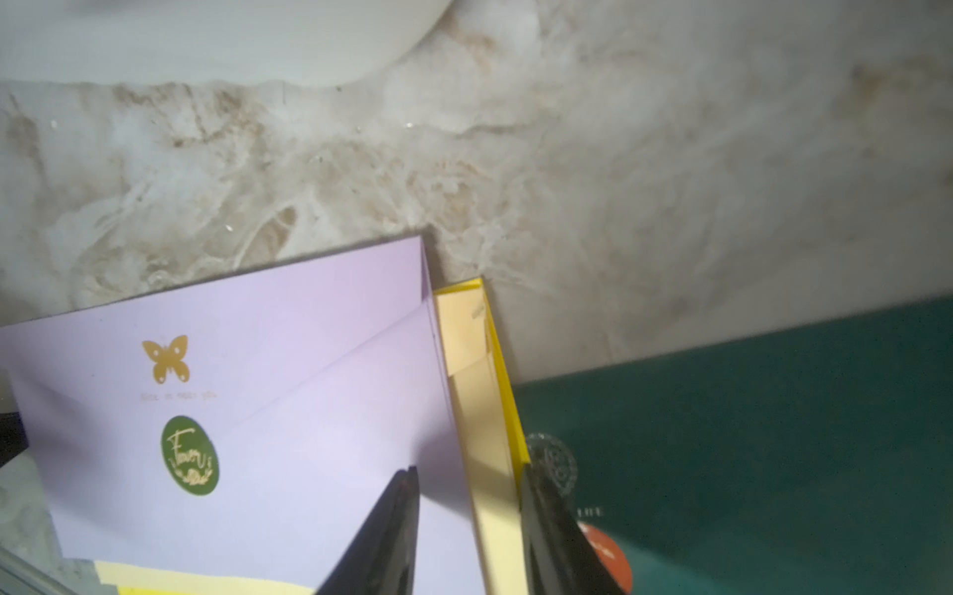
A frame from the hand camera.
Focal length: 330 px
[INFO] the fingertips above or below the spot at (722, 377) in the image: below
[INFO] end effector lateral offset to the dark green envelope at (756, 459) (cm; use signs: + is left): -6.9
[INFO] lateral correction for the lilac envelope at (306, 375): left
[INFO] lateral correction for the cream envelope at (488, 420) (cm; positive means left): -0.4
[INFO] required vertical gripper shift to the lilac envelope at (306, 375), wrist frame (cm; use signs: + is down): -2.0
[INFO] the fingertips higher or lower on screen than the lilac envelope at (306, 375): lower
